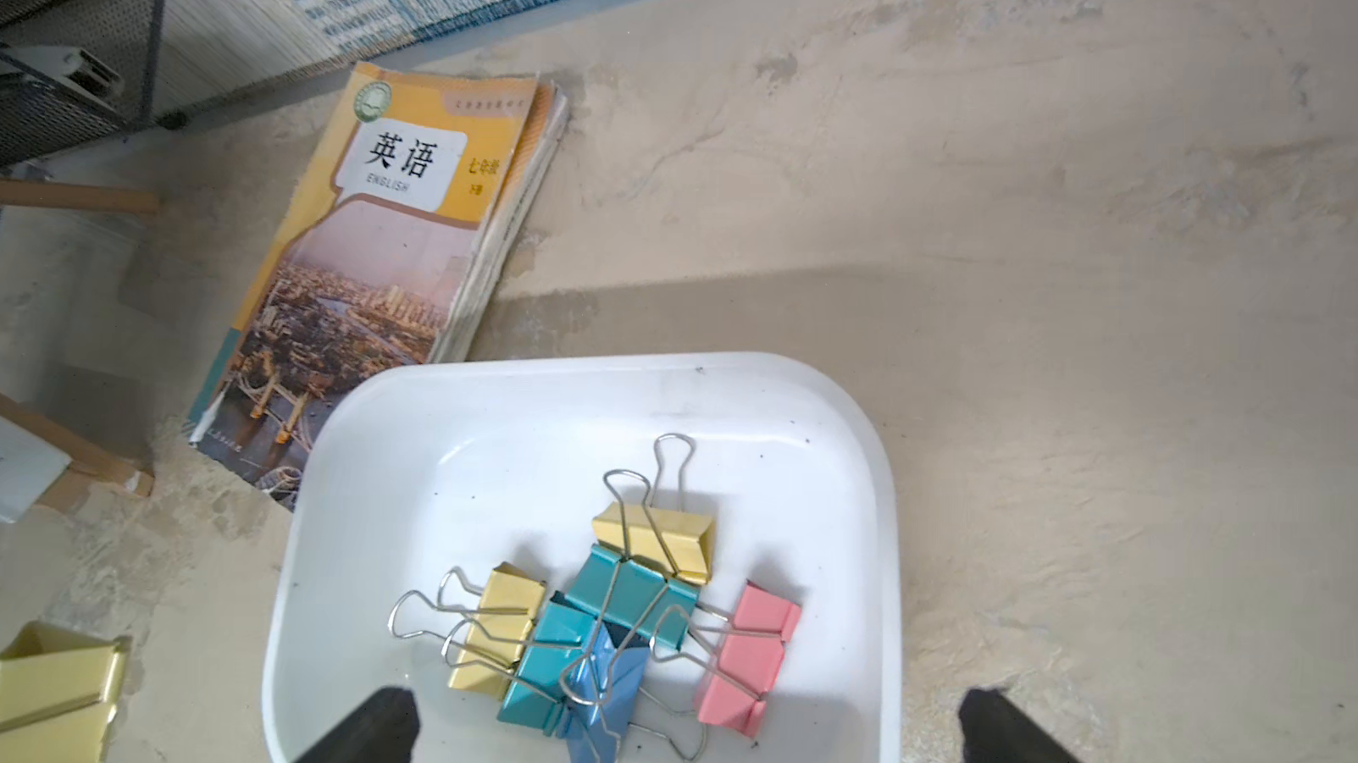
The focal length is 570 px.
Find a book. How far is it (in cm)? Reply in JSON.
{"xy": [416, 190], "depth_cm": 35.1}
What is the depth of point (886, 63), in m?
0.286
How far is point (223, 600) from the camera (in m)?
0.342
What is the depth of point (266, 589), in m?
0.334
